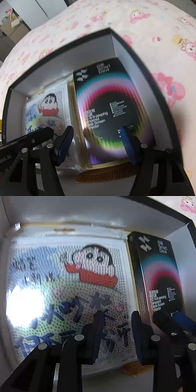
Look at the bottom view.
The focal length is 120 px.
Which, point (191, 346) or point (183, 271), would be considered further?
point (183, 271)

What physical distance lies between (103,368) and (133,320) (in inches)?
3.04

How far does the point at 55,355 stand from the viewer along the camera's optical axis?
7.5 cm

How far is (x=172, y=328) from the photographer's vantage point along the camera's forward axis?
109 mm

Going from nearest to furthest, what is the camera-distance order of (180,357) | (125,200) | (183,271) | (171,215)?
(180,357)
(125,200)
(171,215)
(183,271)

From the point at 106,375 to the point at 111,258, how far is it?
0.17 m

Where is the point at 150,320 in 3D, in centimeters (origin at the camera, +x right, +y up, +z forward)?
(7.3, -3.9, 16.0)

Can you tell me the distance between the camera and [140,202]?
11.6cm

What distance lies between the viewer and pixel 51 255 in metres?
0.12

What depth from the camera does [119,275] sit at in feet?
0.49

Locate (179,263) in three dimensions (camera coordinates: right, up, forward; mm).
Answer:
(157, 57, 196)

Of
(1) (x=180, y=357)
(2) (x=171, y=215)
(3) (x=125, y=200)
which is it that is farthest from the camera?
(2) (x=171, y=215)

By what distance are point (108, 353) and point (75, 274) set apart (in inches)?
3.88

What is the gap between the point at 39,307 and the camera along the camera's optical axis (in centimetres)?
11.8

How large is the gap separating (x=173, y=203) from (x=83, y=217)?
0.30 meters

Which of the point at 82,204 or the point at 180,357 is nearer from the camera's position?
the point at 180,357

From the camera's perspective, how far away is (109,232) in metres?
0.16

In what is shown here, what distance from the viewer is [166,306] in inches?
6.85

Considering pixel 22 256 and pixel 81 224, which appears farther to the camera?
pixel 81 224

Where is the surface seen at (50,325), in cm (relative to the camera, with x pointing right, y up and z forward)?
(-5.0, -3.3, 12.0)

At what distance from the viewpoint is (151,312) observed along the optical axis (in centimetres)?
16.1

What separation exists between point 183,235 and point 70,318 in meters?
0.23

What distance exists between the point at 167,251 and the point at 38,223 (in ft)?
0.71
